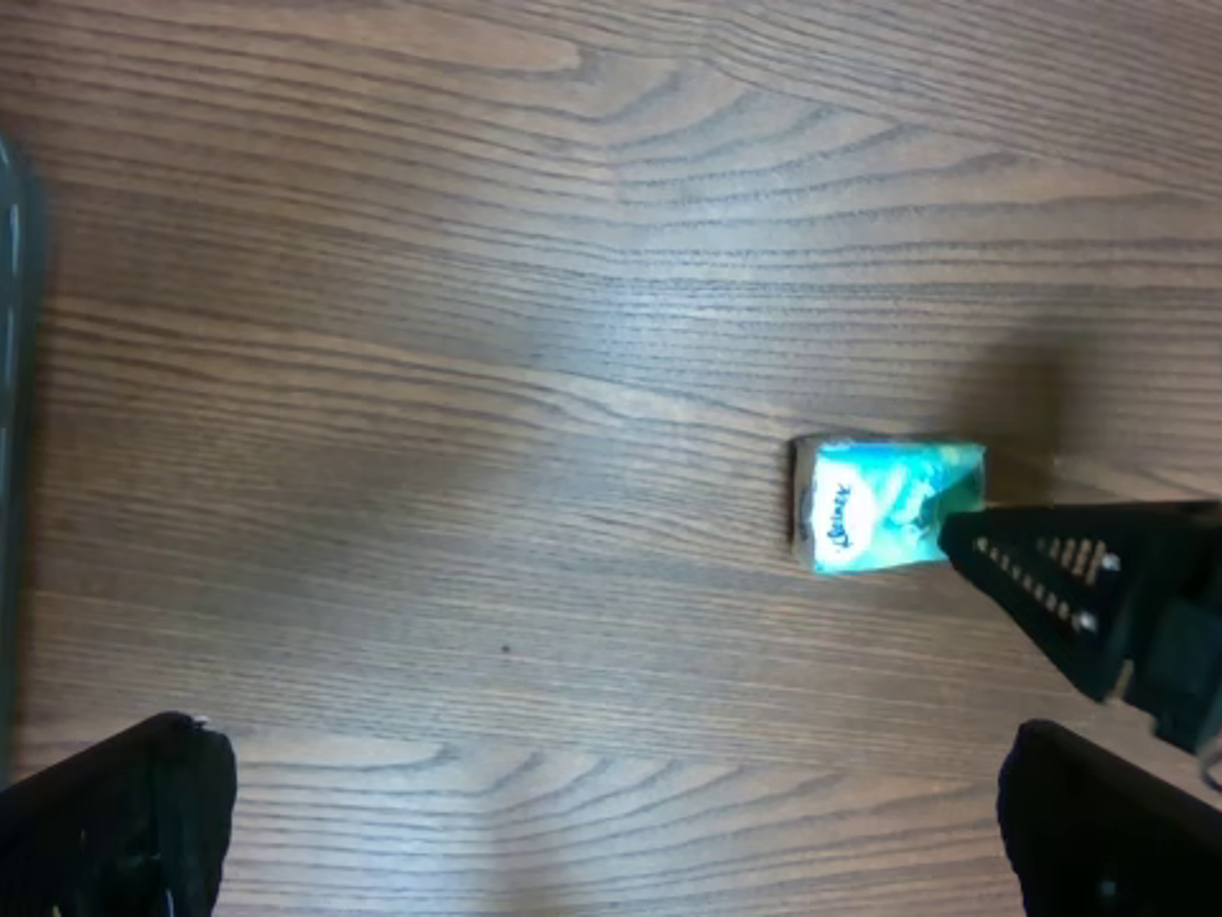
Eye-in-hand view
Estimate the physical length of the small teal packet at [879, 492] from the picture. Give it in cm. In real life, the small teal packet at [879, 492] is about 7.9 cm long.
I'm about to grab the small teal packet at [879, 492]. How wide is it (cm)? The estimated width of the small teal packet at [879, 492] is 5.0 cm.
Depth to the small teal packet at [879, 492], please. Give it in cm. The depth of the small teal packet at [879, 492] is 32.8 cm.
